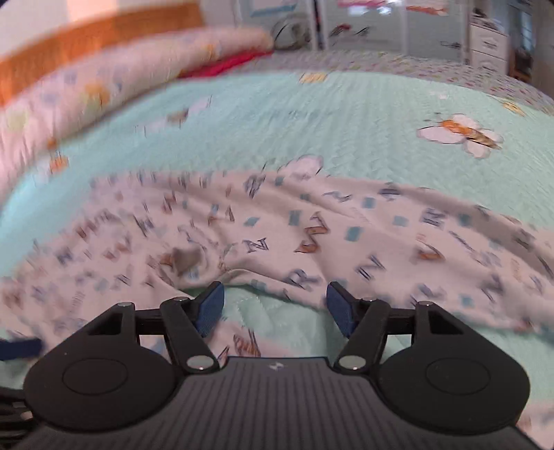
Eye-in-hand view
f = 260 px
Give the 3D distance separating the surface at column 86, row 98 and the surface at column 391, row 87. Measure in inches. about 30.8 inches
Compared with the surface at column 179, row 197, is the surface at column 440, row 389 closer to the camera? yes
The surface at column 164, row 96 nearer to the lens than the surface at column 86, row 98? no
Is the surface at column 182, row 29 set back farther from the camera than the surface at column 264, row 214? yes
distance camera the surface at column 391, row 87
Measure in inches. about 20.1 inches
